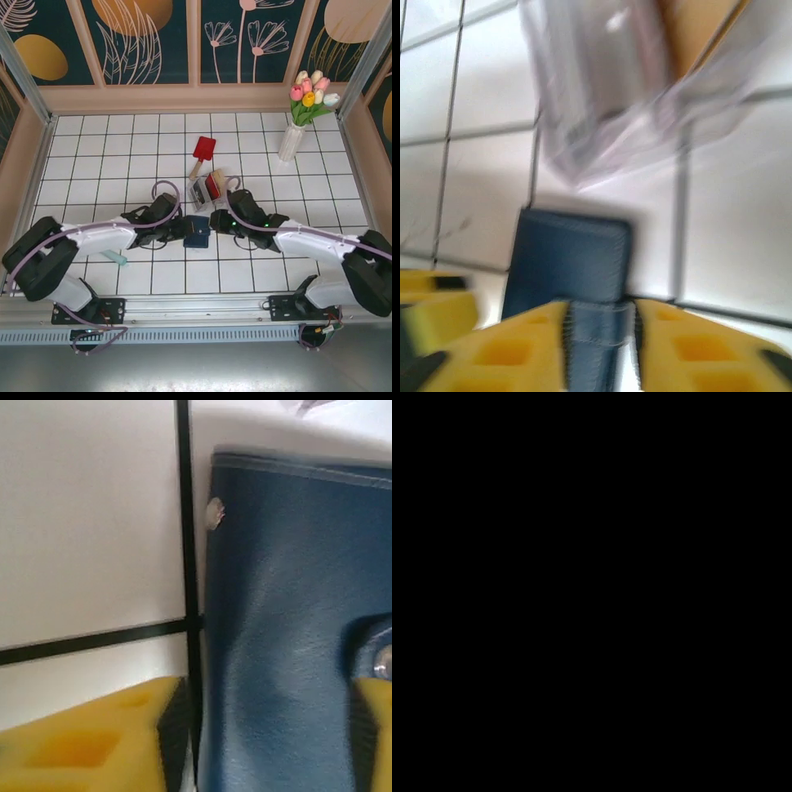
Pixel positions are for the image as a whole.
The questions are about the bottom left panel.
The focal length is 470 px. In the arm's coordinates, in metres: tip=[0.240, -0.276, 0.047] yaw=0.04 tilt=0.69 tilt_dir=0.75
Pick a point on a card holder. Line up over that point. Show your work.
Card holder: pixel (299, 597)
Spot straight below the gripper: (224, 671)
Gap right in the image ≈ 0.020 m
Gap up in the image ≈ 0.016 m
Image right, in the arm's axes = (cos(yaw), sin(yaw)) = (cos(0.04), sin(0.04)) = (0.999, 0.040)
Image up, in the arm's axes = (-sin(yaw), cos(yaw)) = (-0.040, 0.999)
Move = gap right × image right + gap up × image up = 0.020 × (0.999, 0.040) + 0.016 × (-0.040, 0.999) = (0.019, 0.017) m
Target = tip + move = (0.240, -0.276) + (0.019, 0.017) = (0.259, -0.259) m
Length of the move = √(0.019² + 0.017²) = 0.025 m
Lined up already (within 0.02 m)? 0.025 ≥ 0.02, so no
